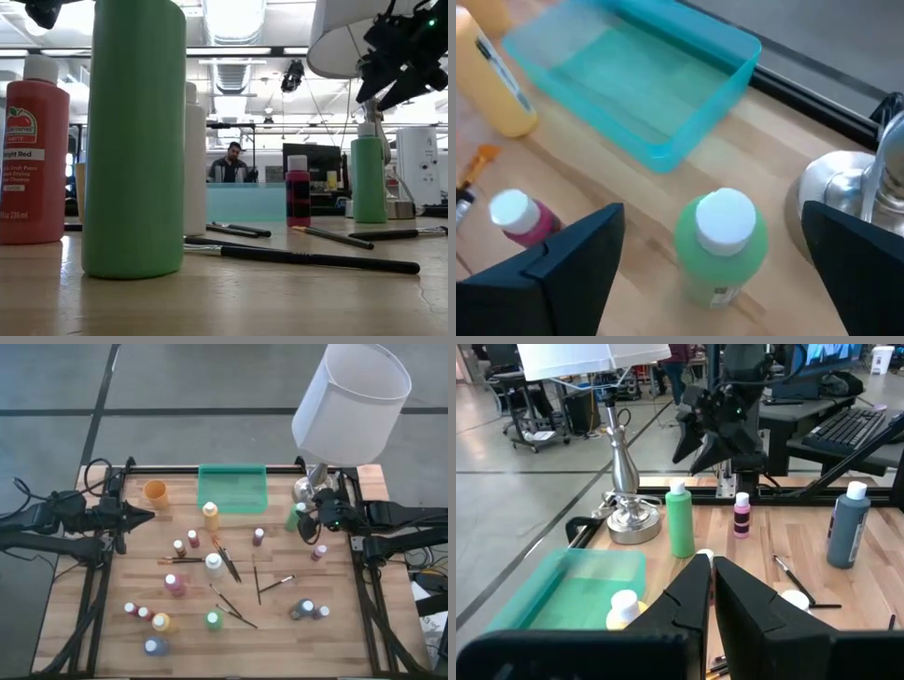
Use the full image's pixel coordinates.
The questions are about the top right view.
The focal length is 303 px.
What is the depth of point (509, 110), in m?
0.322
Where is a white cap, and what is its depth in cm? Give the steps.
Pixel: (724, 222)
Edges: (725, 188), (725, 256)
Size in the image = 256 - 188 = 68 px
Physical size ≈ 3.2 cm
Distance = focal length * physical size / size in the image = 303 * 3.2 / 68 = 14.3 cm
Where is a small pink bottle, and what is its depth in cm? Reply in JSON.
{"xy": [521, 217], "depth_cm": 20.3}
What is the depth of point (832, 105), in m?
0.355
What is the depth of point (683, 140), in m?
0.300
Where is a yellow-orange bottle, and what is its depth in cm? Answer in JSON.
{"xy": [476, 64], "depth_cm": 26.9}
